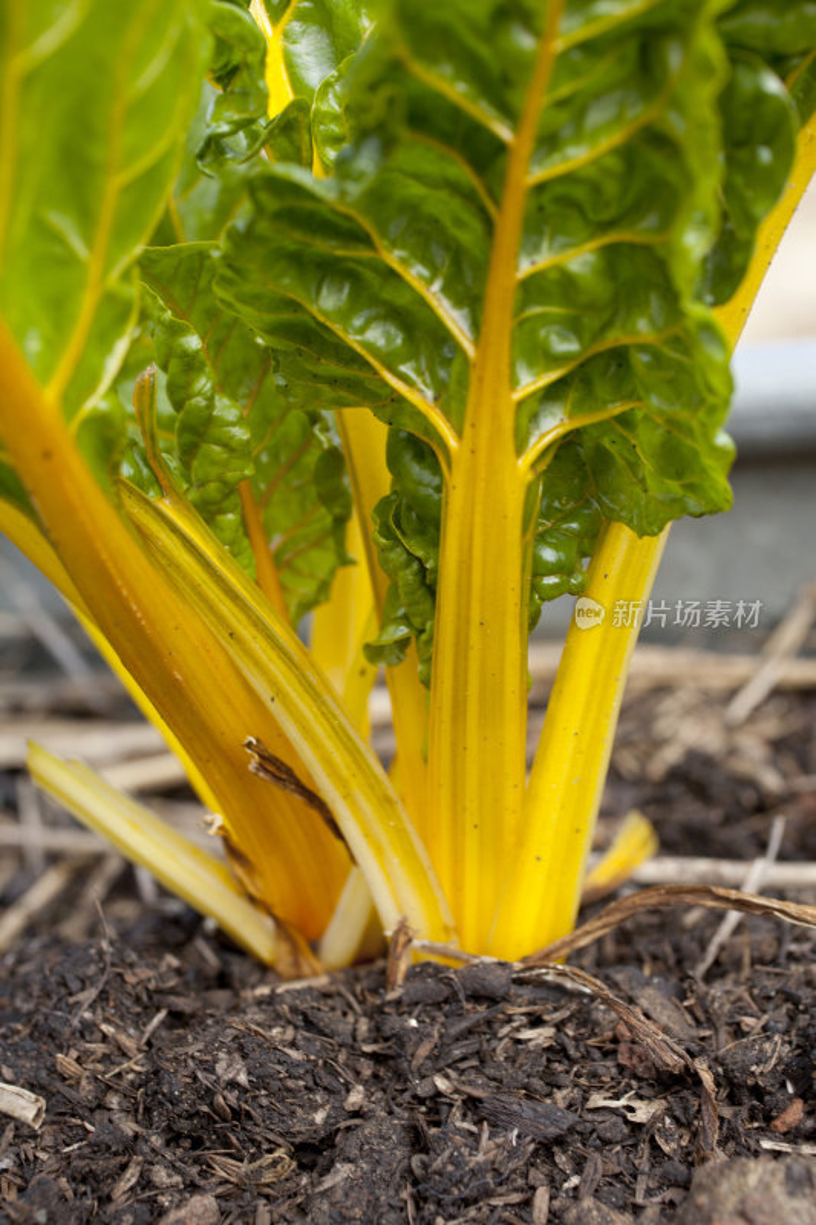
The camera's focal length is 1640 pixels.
Planning a pinch grasp on the twig on soil @ (747, 887): how wide is it?
About 0.4 centimetres.
Sanity check: how long is the yellow stalk @ (300, 714) really?
About 14.9 centimetres.
Along whichever side is longest, how long is the twig on soil @ (747, 887)?
About 6.1 centimetres.
Who's closer to the camera, the twig on soil @ (747, 887) or the crinkled green leaf @ (245, 431)?
The crinkled green leaf.
Width across the yellow stalk @ (300, 714), please.
About 2.4 centimetres.
In the actual world, the brown dry leaf fragment @ (651, 1043) is how far from the twig on soil @ (747, 887)?
About 12.7 centimetres.
